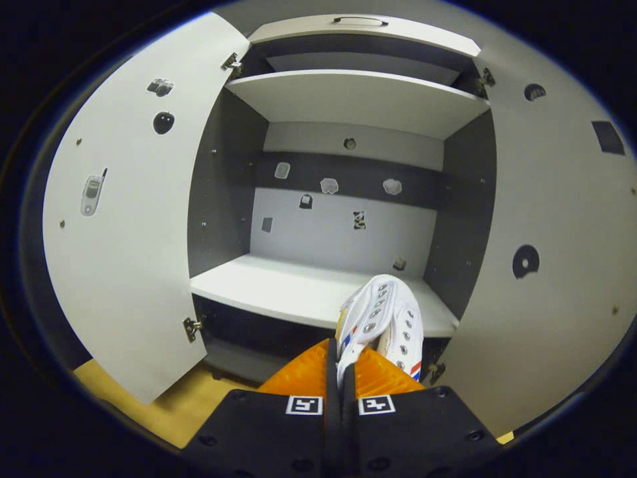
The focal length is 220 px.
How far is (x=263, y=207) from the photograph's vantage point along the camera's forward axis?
1.827ft

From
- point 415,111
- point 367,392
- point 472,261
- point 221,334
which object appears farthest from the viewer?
point 221,334

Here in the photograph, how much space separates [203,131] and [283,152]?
267 millimetres

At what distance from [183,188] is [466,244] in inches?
19.33

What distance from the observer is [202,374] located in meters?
0.391

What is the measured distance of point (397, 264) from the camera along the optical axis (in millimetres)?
518

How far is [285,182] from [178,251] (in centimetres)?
34.0

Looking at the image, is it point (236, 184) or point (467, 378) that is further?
point (236, 184)

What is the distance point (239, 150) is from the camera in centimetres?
42.9

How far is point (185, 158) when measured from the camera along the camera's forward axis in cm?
26.5

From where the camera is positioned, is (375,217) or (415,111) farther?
(375,217)

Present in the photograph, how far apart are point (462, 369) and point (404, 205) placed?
0.430 meters

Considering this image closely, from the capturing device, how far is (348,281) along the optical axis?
448mm

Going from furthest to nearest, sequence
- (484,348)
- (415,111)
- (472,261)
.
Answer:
(415,111), (472,261), (484,348)

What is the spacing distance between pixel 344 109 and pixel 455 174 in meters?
0.303

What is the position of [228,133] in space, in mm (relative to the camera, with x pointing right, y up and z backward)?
(-194, 250, -364)

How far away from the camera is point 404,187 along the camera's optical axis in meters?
0.485

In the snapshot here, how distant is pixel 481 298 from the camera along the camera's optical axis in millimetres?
214

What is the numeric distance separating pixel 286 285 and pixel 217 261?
6.91 inches

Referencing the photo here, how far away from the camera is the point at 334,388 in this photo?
0.077 metres

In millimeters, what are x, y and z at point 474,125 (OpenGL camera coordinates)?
(301, 264, -274)

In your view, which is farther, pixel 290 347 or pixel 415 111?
pixel 290 347

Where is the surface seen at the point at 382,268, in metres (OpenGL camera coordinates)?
(0.166, -0.087, -0.527)
